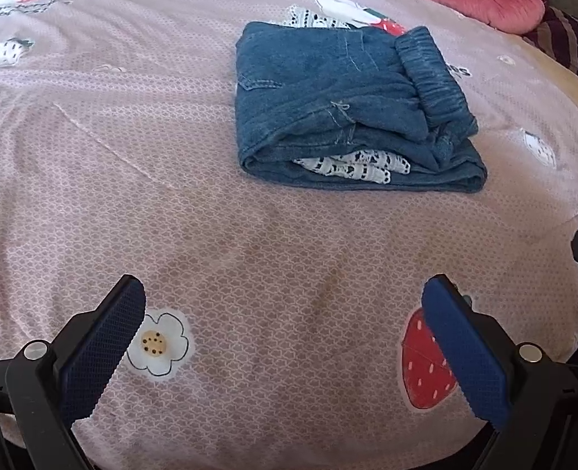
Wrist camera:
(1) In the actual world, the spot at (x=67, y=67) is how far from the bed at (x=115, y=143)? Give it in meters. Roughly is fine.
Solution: 0.13 m
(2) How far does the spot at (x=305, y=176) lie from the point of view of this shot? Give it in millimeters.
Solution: 204 mm
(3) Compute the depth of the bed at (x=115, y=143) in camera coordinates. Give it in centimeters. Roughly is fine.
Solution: 20 cm
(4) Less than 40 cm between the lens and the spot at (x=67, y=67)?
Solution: yes
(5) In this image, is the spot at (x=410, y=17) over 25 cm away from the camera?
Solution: yes
